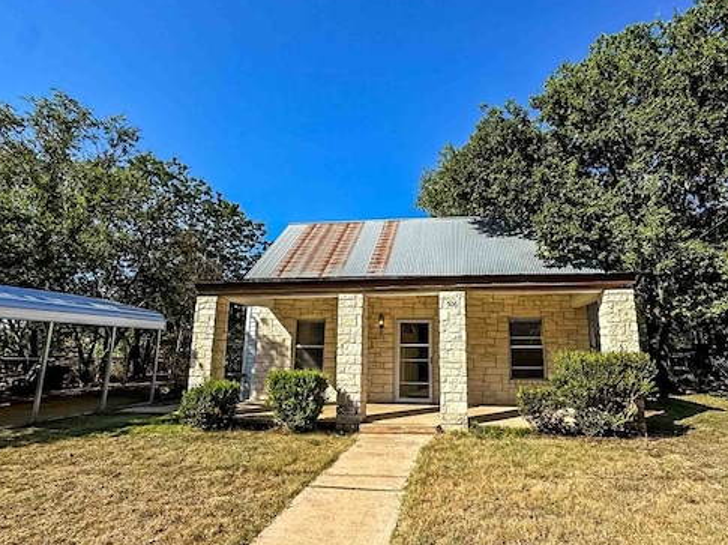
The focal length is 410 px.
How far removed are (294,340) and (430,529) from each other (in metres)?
8.40

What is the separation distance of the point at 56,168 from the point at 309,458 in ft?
55.2

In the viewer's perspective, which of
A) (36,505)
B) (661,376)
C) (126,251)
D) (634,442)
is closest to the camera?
(36,505)

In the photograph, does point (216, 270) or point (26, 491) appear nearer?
point (26, 491)

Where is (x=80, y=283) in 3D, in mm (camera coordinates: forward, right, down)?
(16748, -10457, 431)

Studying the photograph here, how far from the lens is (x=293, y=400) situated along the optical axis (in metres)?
7.97

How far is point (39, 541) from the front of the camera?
377 cm

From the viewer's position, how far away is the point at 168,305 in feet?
57.3

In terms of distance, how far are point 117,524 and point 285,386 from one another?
4.10 metres

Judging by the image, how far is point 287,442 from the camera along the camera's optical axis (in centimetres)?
717

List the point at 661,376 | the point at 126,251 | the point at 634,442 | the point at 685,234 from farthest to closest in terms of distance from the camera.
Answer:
the point at 126,251 > the point at 661,376 > the point at 685,234 > the point at 634,442

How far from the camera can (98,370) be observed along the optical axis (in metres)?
17.8

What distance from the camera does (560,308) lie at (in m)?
10.2

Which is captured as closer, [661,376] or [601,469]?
[601,469]

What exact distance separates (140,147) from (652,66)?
18.8 meters

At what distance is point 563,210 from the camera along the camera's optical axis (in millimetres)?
10384

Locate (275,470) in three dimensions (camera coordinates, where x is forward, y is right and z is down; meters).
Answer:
(5.64, -1.15, 2.66)

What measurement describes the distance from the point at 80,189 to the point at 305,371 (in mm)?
13501

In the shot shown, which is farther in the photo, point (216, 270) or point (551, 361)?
point (216, 270)

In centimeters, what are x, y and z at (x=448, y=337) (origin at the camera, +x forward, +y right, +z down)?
(815, 173, 131)

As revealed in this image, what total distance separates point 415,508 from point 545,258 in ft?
23.0

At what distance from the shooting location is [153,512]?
4.30 m

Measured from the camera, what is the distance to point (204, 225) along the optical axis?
59.8 feet
